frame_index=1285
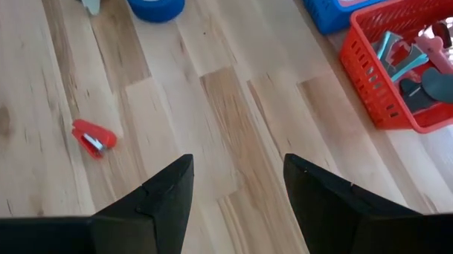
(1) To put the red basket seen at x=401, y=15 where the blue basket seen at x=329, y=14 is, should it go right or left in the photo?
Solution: left
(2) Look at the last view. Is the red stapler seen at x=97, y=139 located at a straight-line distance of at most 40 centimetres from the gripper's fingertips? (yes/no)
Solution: Yes.
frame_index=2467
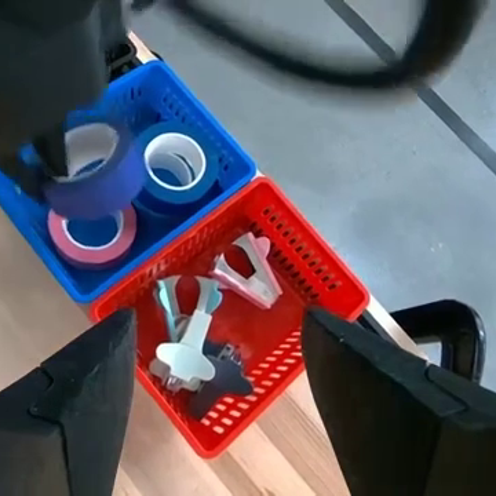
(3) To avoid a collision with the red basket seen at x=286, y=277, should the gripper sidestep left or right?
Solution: left
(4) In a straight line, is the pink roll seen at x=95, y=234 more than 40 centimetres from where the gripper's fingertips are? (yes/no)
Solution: No.
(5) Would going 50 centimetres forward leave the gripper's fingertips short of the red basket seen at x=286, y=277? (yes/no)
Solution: No.
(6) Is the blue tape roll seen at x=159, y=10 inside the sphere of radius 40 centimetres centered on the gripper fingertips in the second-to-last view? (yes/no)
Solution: Yes.
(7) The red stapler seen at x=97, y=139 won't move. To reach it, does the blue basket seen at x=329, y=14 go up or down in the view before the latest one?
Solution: down
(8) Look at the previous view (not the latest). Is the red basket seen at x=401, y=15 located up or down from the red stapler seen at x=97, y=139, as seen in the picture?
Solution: up
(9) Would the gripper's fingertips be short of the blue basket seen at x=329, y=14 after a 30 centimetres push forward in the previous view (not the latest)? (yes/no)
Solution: No.
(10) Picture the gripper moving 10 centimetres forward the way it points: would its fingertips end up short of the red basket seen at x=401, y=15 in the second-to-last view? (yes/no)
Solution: Yes.
